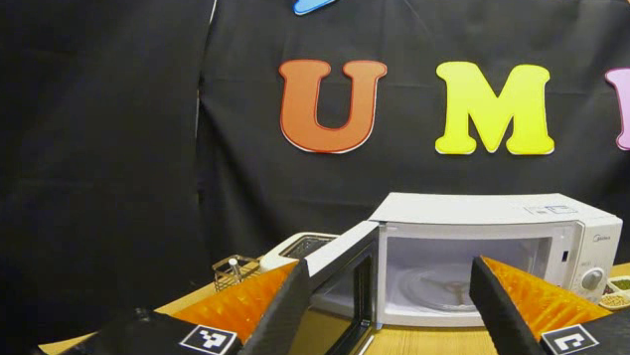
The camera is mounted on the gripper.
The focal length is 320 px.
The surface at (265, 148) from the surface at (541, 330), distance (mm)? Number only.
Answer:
910
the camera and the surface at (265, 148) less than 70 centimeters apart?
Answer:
No.
